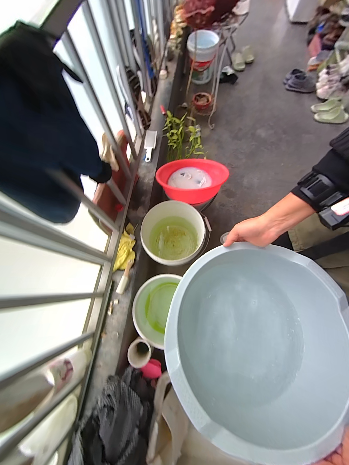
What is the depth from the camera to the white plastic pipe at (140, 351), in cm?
71.0
